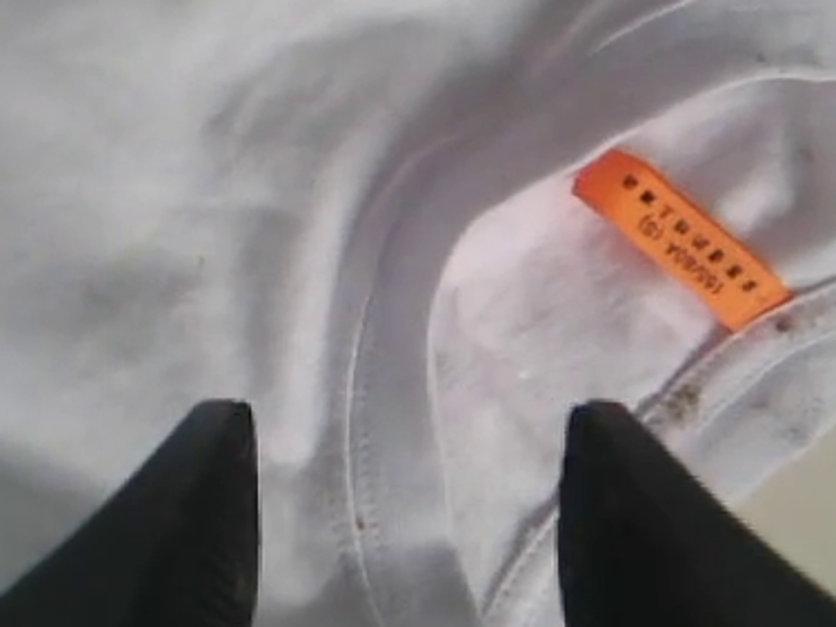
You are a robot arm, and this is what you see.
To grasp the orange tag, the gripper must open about 0.014 metres.
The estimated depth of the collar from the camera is 0.196 metres.
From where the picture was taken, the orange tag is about 0.208 metres away.
